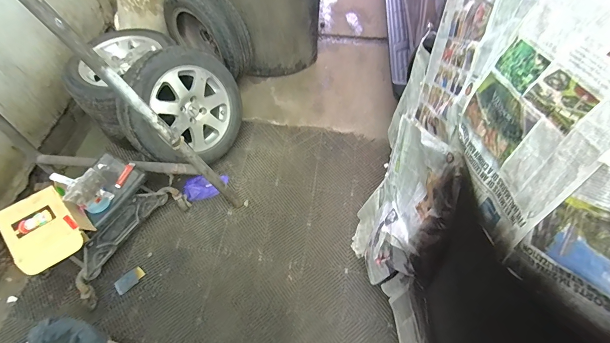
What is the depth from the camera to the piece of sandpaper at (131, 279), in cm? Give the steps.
Edges: (116, 290), (142, 269)
Physical span across the line of sight ~ 15.3 cm
Span in pixels = sqrt((142 - 116)**2 + (290 - 269)**2) = 33 px
Focal length ~ 320 px
Distance = focal length * physical span / span in pixels = 320 * 15.3 / 33 = 148.4 cm
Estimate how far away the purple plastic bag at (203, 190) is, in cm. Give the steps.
Edges: (183, 189), (229, 181)
Physical span across the line of sight ~ 24.1 cm
Span in pixels = sqrt((229 - 183)**2 + (189 - 181)**2) = 47 px
Distance = focal length * physical span / span in pixels = 320 * 24.1 / 47 = 164.1 cm
